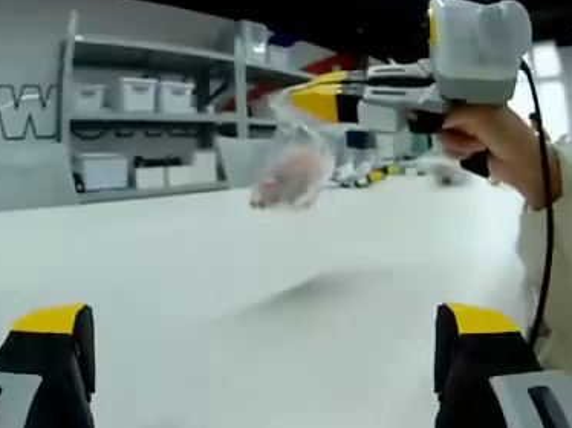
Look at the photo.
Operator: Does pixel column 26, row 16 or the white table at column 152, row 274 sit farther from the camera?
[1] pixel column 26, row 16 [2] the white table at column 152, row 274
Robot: [1] pixel column 26, row 16
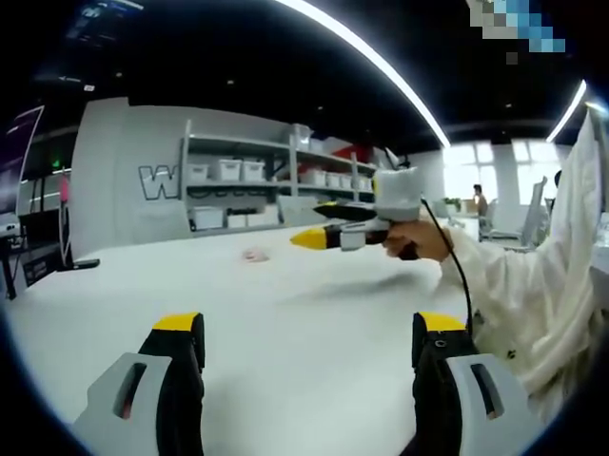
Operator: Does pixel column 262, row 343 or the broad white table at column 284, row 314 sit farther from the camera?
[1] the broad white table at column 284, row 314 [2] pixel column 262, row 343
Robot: [1] the broad white table at column 284, row 314
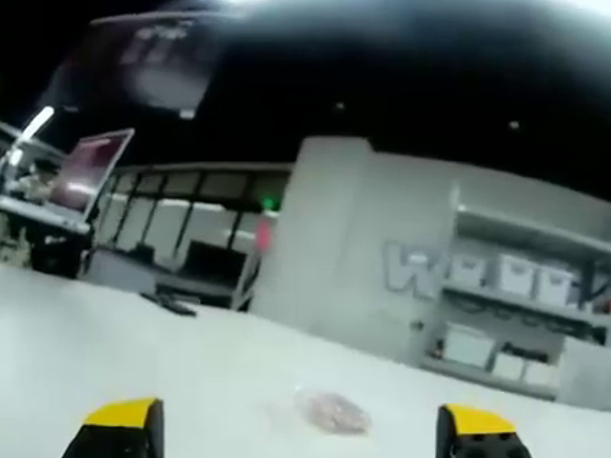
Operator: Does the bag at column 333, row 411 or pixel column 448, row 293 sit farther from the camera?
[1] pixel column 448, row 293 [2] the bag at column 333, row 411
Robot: [1] pixel column 448, row 293
